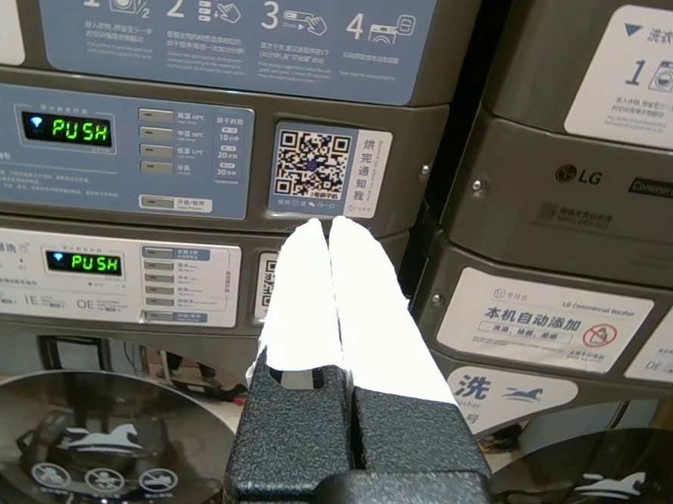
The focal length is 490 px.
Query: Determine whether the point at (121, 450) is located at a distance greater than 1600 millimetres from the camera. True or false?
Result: false
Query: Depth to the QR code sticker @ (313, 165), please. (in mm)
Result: Around 438 millimetres.
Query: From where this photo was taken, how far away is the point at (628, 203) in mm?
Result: Maybe 462 millimetres.
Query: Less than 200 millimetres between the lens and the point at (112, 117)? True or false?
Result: false
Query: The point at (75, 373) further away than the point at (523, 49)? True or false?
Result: true
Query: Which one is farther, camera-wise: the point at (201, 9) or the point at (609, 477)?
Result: It's the point at (609, 477).
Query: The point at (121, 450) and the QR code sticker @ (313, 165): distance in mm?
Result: That's roughly 486 millimetres.
